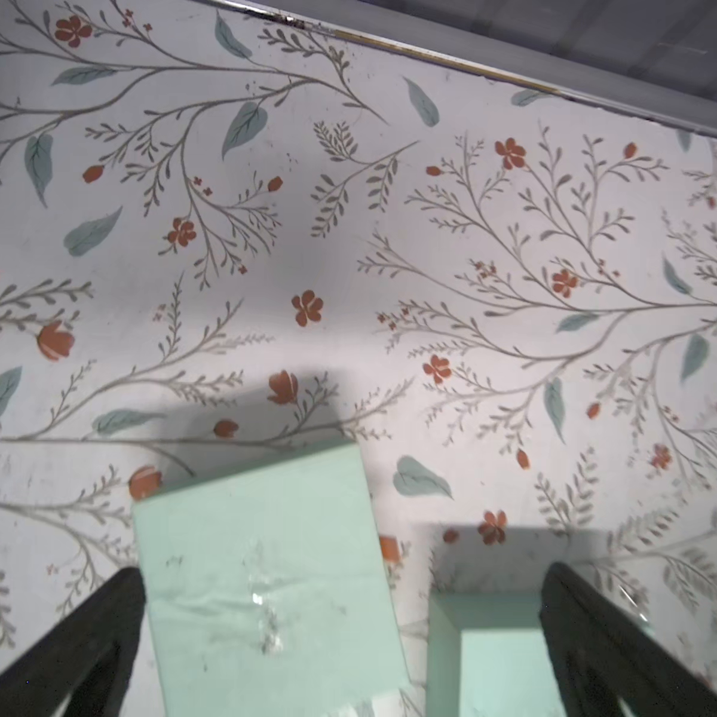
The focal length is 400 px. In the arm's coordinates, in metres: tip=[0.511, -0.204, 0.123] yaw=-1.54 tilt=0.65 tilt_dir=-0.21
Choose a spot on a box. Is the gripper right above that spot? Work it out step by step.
Box: at (259, 544)
Where the gripper would land: (310, 520)
Error right in the image ≈ -0.020 m
Error up in the image ≈ -0.008 m
Image right, in the arm's axes = (cos(yaw), sin(yaw)) = (cos(-1.54), sin(-1.54)) = (0.031, -1.000)
Image up, in the arm's axes = (-sin(yaw), cos(yaw)) = (1.000, 0.031)
Move = error right * image right + error up * image up = -0.020 * (0.031, -1.000) + (-0.008) * (1.000, 0.031) = (-0.009, 0.020) m
Goal = tip + move = (0.511, -0.204) + (-0.009, 0.020) = (0.502, -0.184) m
Length of the move = sqrt((-0.009)^2 + 0.020^2) = 0.022 m
Lined up (within 0.02 m)? 0.022 >= 0.02, so no
